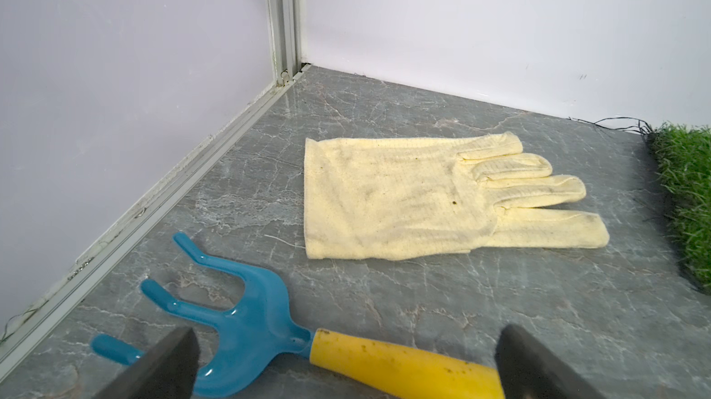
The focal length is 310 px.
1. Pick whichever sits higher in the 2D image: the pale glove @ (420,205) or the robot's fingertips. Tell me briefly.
In the 2D image, the pale glove @ (420,205) appears higher than the robot's fingertips.
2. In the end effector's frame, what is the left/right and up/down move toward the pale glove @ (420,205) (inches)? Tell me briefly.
Shift 2.7 in to the right and 2.1 in down.
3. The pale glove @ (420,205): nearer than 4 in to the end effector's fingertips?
no
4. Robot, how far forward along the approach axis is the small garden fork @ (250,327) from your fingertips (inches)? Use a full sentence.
The axial distance from the jaws to the small garden fork @ (250,327) is 2.3 in.
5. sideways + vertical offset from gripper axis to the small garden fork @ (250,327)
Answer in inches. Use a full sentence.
The gripper should go 2.0 in to the left and 2.7 in down.
